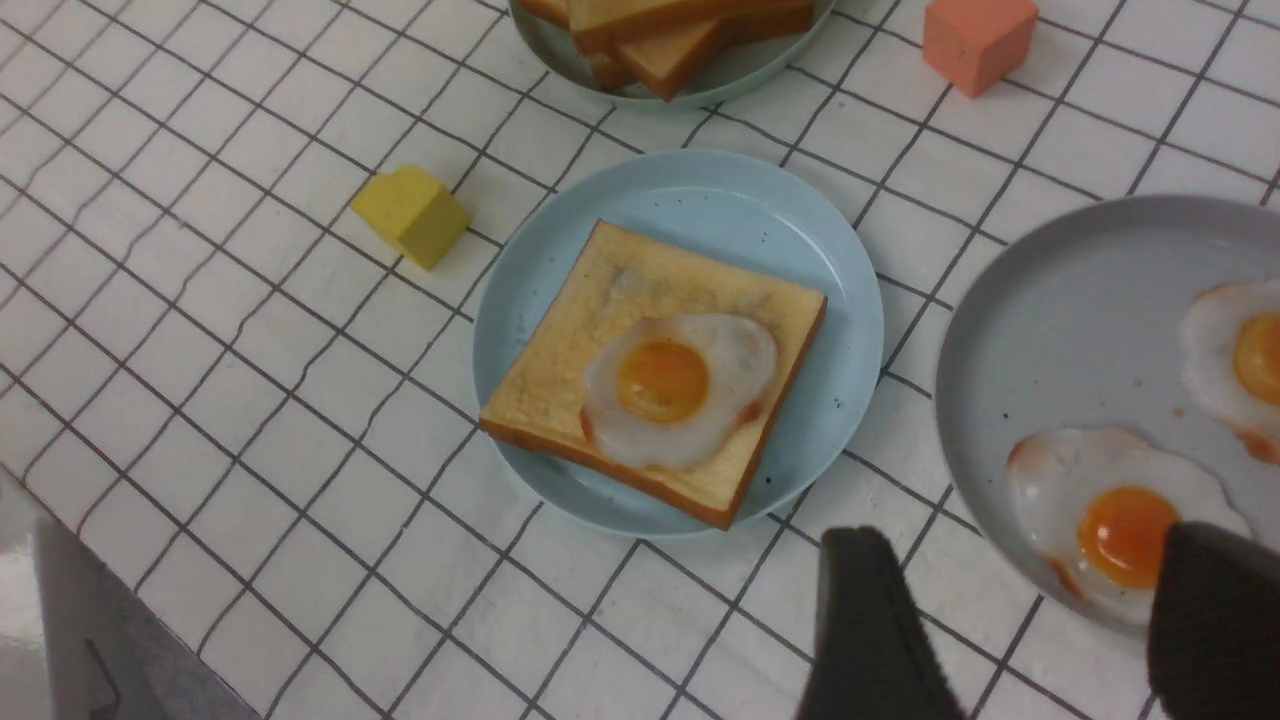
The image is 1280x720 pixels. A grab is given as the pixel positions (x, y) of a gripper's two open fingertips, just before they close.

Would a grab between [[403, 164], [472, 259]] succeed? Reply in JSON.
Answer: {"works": true}

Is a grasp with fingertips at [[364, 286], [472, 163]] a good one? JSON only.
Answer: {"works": true}

